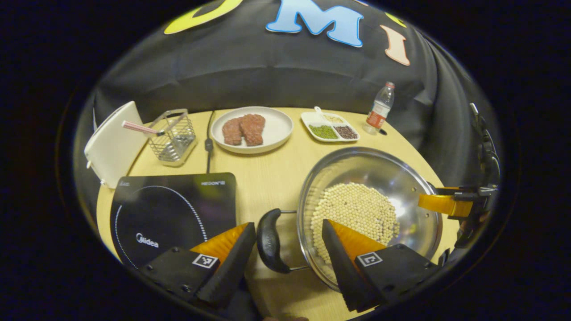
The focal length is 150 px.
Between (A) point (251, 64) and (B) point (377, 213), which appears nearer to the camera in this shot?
(B) point (377, 213)

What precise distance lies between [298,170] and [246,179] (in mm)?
105

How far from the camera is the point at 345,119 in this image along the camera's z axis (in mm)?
437

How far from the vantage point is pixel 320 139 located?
344mm

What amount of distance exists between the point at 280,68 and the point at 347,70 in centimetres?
24.7

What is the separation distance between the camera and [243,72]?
0.35 metres

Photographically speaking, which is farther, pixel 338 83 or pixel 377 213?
pixel 338 83

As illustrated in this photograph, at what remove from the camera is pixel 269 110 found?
40.6cm

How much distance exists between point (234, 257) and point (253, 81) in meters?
0.49

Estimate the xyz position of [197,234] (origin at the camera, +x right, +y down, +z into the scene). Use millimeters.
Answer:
(-103, 97, 124)

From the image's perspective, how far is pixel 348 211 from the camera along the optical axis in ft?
0.67

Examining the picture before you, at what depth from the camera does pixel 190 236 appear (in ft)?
0.39

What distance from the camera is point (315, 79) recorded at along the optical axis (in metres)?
0.41

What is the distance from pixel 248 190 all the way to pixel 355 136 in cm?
32.7

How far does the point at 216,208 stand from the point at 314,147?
0.871 ft

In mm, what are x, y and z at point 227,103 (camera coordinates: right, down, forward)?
(-202, -233, 431)

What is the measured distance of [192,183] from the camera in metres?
0.18

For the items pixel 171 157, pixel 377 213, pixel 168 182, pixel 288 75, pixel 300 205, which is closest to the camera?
pixel 300 205

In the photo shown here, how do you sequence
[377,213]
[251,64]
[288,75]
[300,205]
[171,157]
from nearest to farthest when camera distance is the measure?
1. [300,205]
2. [377,213]
3. [171,157]
4. [251,64]
5. [288,75]

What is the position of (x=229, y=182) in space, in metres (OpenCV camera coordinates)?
(-0.080, 0.032, 0.189)

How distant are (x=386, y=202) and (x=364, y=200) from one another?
0.186 feet

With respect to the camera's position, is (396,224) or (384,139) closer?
(396,224)

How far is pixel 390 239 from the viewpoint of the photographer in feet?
0.53
